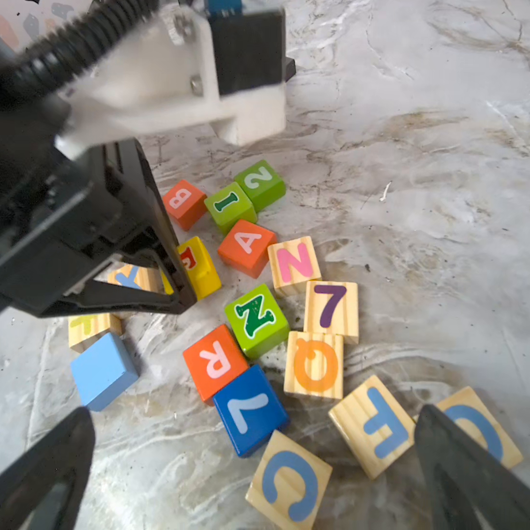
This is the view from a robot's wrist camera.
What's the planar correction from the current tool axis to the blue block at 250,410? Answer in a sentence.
To line the gripper up with the blue block at 250,410 in its own frame, it should move 0.1 inches left and 2.2 inches down.
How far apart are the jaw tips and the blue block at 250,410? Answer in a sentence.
The blue block at 250,410 lies roughly 2.9 inches from the fingertips.
